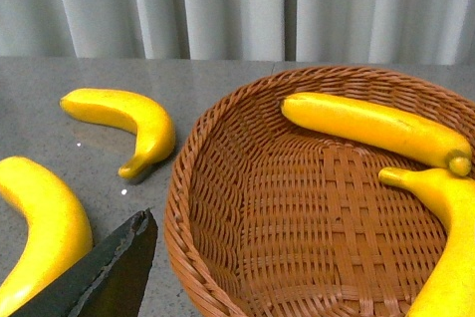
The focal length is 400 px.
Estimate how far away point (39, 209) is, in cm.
28.6
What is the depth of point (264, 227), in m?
0.306
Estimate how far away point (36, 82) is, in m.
0.577
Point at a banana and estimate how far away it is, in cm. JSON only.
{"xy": [412, 136], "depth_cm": 35.2}
